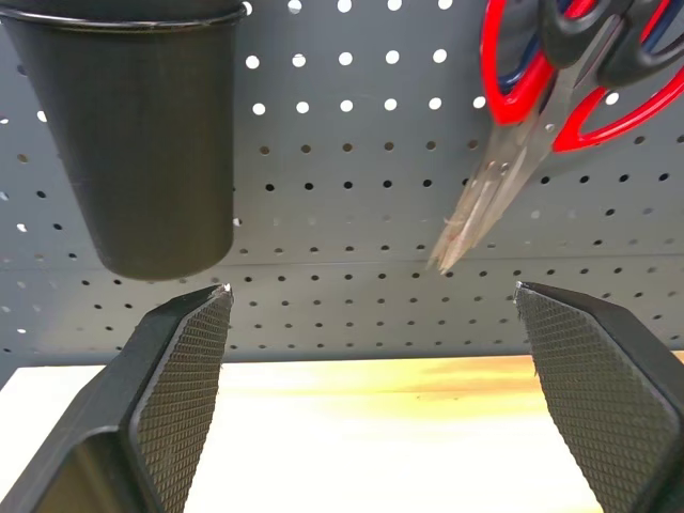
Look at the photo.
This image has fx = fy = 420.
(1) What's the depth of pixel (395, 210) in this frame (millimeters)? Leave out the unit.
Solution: 240
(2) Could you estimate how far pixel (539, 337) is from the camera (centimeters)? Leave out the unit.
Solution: 9.6
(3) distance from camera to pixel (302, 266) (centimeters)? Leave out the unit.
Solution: 27.7
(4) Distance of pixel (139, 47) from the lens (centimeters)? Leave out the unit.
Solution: 12.5
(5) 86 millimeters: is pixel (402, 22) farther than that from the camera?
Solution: Yes
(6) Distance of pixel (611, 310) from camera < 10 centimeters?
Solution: Yes
